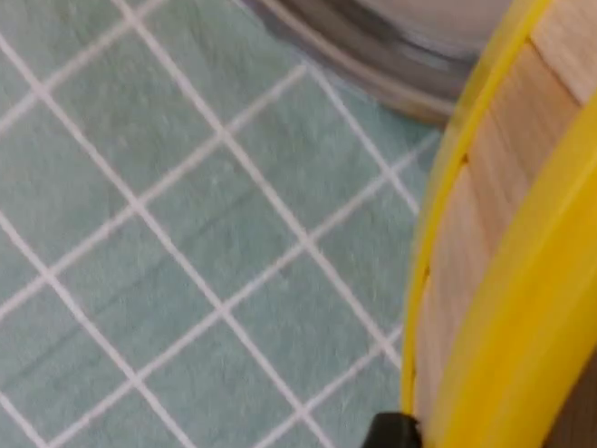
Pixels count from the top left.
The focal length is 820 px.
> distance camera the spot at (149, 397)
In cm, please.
31.0 cm
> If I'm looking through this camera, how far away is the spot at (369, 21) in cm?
27.5 cm
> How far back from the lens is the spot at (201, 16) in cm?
30.2 cm
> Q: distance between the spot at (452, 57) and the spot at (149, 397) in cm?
16.4 cm
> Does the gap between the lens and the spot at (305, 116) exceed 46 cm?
Nope
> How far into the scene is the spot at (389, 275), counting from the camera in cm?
30.9 cm
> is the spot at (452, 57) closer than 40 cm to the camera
Yep
